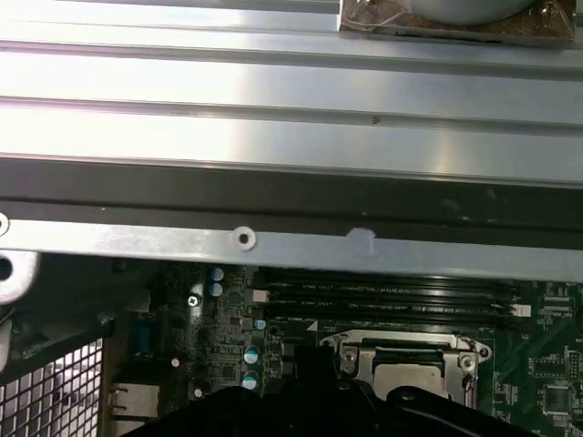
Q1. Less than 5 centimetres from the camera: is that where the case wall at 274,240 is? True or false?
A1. False

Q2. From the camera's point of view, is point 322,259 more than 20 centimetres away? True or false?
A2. False

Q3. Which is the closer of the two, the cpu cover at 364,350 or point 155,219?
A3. Point 155,219

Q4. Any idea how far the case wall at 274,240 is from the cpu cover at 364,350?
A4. Approximately 16.2 centimetres

